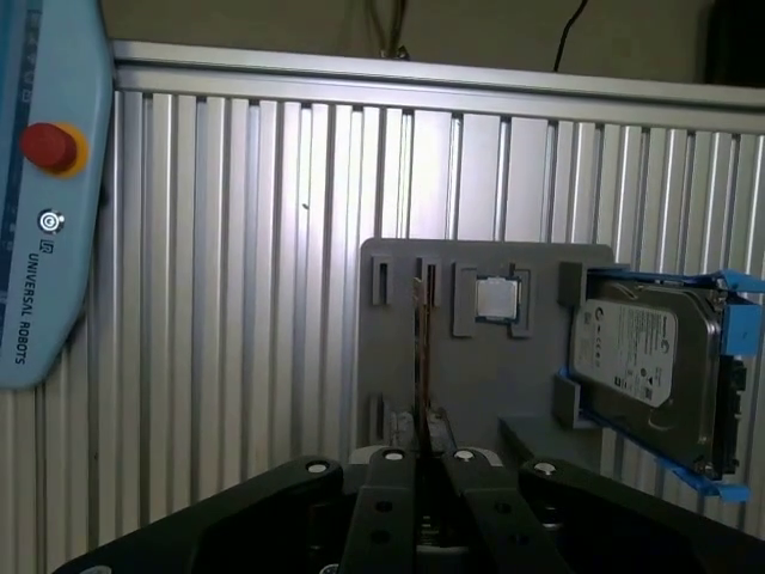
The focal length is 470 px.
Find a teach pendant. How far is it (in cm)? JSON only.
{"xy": [48, 239], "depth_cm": 32.6}
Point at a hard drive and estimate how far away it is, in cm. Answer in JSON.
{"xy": [640, 347], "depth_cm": 29.3}
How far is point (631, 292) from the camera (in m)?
0.306
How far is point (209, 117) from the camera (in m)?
0.359
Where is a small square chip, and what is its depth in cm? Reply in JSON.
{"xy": [496, 300], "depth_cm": 37.0}
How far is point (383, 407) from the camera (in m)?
0.375
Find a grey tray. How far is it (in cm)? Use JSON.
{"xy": [514, 396], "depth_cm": 38.5}
